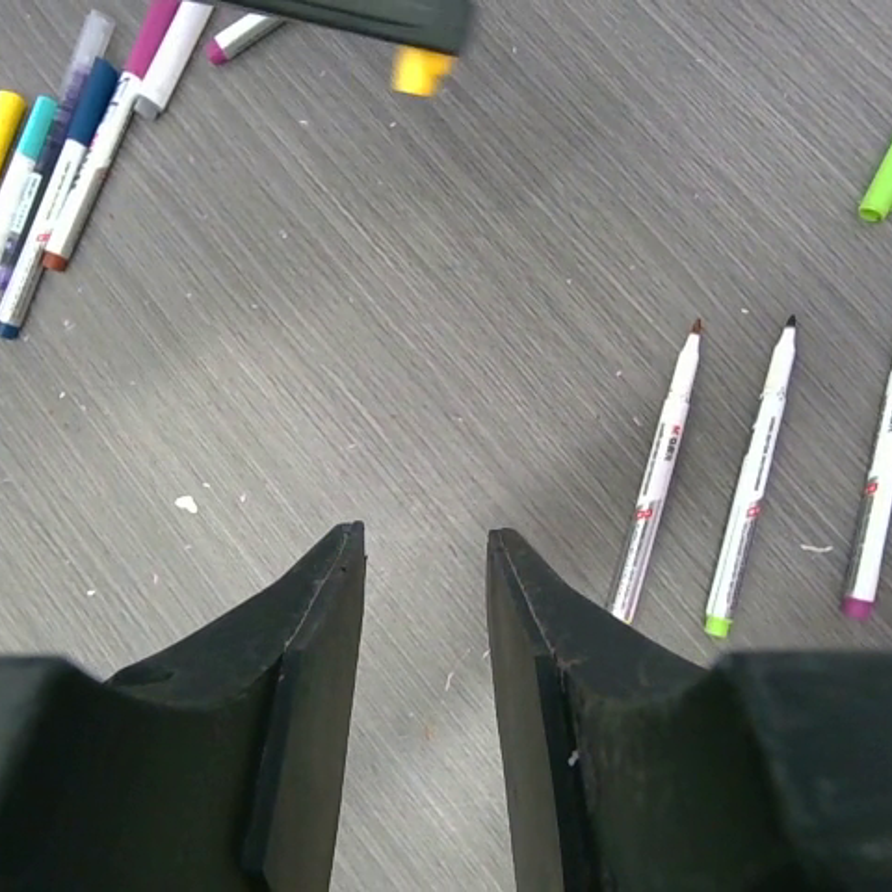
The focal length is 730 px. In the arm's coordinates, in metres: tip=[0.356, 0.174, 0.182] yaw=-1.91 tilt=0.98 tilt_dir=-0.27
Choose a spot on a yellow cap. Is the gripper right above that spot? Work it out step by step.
Yellow cap: at (8, 106)
Where the gripper would land: (470, 535)
Error right in the image: about -0.222 m
Error up in the image: about 0.206 m
Image right, in the arm's axes = (cos(yaw), sin(yaw)) = (cos(-1.91), sin(-1.91)) = (-0.333, -0.943)
Image up, in the arm's axes = (-sin(yaw), cos(yaw)) = (0.943, -0.333)
Move = error right * image right + error up * image up = -0.222 * (-0.333, -0.943) + 0.206 * (0.943, -0.333) = (0.268, 0.141) m
New position = tip + move = (0.356, 0.174) + (0.268, 0.141) = (0.624, 0.315) m
Distance to move = sqrt(0.268^2 + 0.141^2) = 0.303 m
Lined up (within 0.02 m)? 0.303 >= 0.02, so no
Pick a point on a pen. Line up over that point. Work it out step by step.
Pen: at (760, 456)
Where the gripper would land: (470, 535)
Error right in the image: about 0.118 m
Error up in the image: about 0.032 m
Image right, in the arm's axes = (cos(yaw), sin(yaw)) = (cos(-1.91), sin(-1.91)) = (-0.333, -0.943)
Image up, in the arm's axes = (-sin(yaw), cos(yaw)) = (0.943, -0.333)
Move = error right * image right + error up * image up = 0.118 * (-0.333, -0.943) + 0.032 * (0.943, -0.333) = (-0.009, -0.122) m
New position = tip + move = (0.356, 0.174) + (-0.009, -0.122) = (0.347, 0.052) m
Distance to move = sqrt((-0.009)^2 + (-0.122)^2) = 0.122 m
Lined up to begin with (within 0.02 m)? 0.122 >= 0.02, so no
